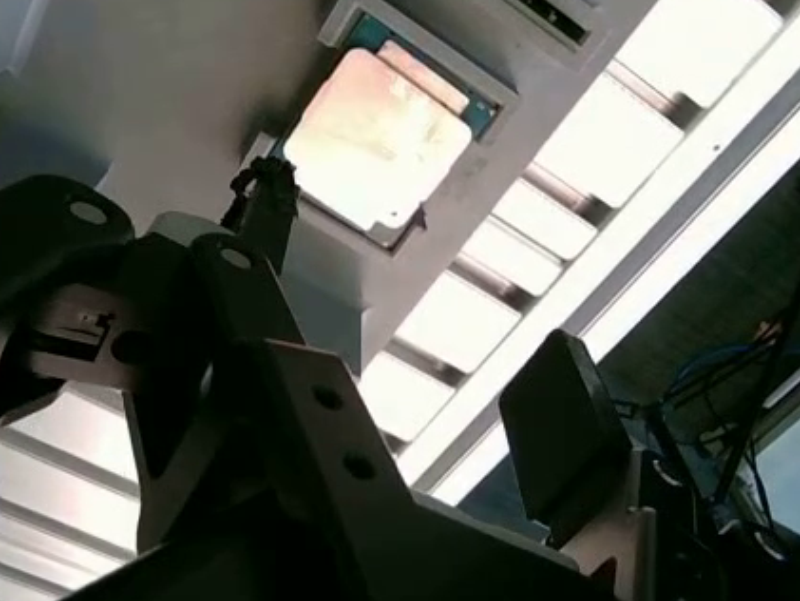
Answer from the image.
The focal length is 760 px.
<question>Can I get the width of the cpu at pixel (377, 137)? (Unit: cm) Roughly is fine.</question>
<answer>4 centimeters</answer>
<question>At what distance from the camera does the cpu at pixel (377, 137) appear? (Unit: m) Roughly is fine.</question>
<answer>0.21 meters</answer>
